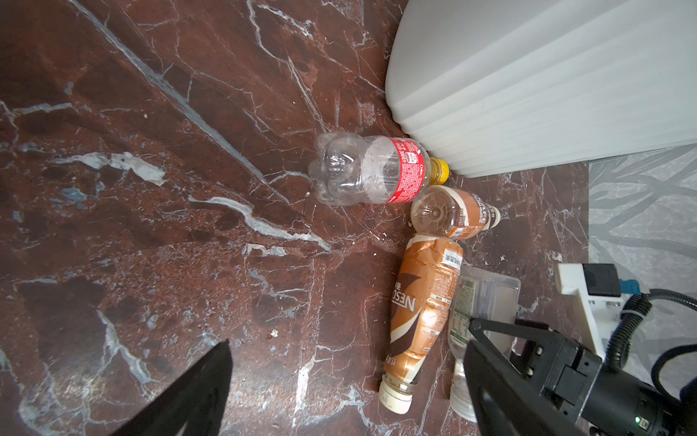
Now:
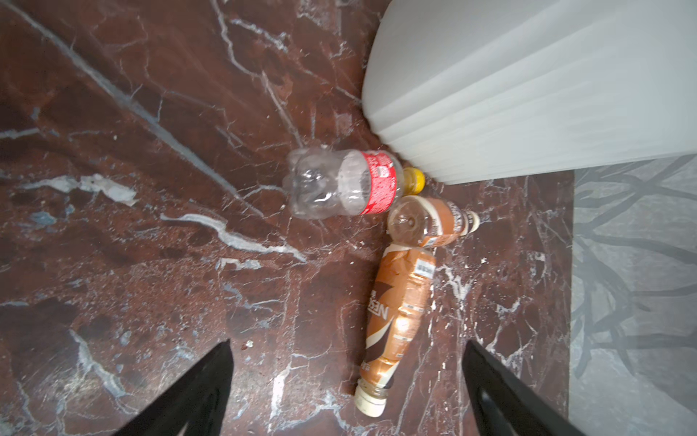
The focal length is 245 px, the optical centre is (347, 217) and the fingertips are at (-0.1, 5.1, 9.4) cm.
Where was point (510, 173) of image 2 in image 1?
[532, 164]
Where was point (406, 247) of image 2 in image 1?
[432, 237]
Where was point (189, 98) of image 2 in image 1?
[218, 80]
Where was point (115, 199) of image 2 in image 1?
[145, 178]
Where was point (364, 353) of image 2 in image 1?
[388, 347]
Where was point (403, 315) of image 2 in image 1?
[431, 307]
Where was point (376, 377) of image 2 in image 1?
[403, 371]
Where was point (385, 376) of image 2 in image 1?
[412, 370]
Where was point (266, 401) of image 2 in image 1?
[291, 394]
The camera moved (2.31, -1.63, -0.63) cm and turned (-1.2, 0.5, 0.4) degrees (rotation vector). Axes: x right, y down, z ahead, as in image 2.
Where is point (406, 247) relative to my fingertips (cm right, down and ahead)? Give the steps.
Same point in image 1: (432, 237)
Lens distortion: small
Without the rotation = (432, 237) rotated by (1.2, -0.5, -0.4) degrees = (430, 231)
Parallax in x = 430 - 406 = 24 px
Pixels from centre = 430 - 347 = 83 px
Depth = (focal length × move right - pixels from centre × move ahead) / parallax = (245 × 2.31 - 83 × (-0.63)) / 24 = (565.95 - (-52.29)) / 24 = 618.24 / 24 = 25.8 cm
Right of the camera ≈ 6.2 cm
Down from the camera ≈ 3.0 cm
From the fingertips = (right, down, depth) - fingertips = (6.2, 3.0, 25.8) - (-0.1, 5.1, 9.4) = (6.3, -2.1, 16.4) cm
Between the fingers? no
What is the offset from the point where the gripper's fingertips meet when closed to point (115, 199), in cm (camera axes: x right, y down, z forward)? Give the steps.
Same point in image 1: (145, 178)
Lens distortion: small
Without the rotation = (145, 178) rotated by (1.2, -0.5, -0.4) degrees = (140, 174)
Parallax in x = 140 - 115 = 25 px
Pixels from centre = 140 - 347 = -207 px
Depth = (focal length × move right - pixels from centre × move ahead) / parallax = (245 × 2.31 - (-207) × (-0.63)) / 25 = (565.95 - 130.41) / 25 = 435.54 / 25 = 17.4 cm
Right of the camera = (x - centre x) × depth / focal length = (115 - 347) × 17.4 / 245 = -16.5 cm
Down from the camera = (y - centre y) × depth / focal length = (199 - 217) × 17.4 / 245 = -1.3 cm
From the fingertips = (right, down, depth) - fingertips = (-16.5, -1.3, 17.4) - (-0.1, 5.1, 9.4) = (-16.4, -6.4, 8.0) cm
Between the fingers? no
